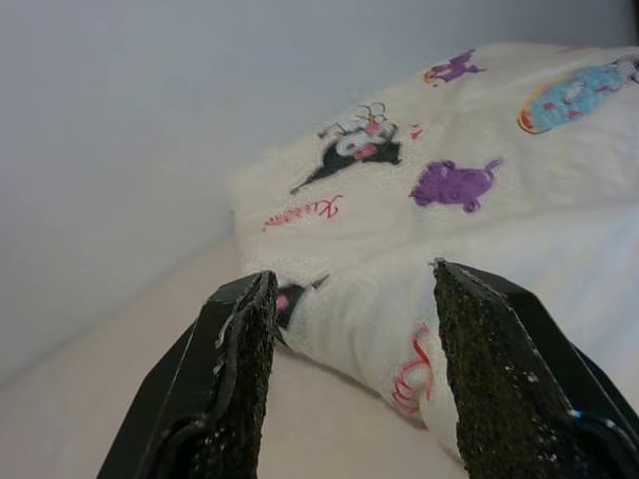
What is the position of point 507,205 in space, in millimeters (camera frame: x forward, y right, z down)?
(447, 192, -35)

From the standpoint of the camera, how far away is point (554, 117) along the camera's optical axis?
520mm

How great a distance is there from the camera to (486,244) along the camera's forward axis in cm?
32.5

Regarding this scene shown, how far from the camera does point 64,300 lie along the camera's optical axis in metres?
0.867

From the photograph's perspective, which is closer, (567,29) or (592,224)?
(592,224)

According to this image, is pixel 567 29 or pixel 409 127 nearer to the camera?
pixel 409 127

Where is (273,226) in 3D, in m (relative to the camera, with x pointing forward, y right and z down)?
(0.679, -0.072, -0.020)

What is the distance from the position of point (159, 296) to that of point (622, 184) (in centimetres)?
74.0

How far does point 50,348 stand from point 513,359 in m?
1.037

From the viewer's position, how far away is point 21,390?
81.6 centimetres

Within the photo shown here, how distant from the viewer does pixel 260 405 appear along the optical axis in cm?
8.5

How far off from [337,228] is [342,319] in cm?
20.5

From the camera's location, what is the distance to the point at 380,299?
0.367 m

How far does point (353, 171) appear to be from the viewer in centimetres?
69.4

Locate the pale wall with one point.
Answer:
[101,146]

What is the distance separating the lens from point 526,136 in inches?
20.55

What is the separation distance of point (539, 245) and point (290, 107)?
654 mm

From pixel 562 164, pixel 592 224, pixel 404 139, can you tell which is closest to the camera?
pixel 592 224
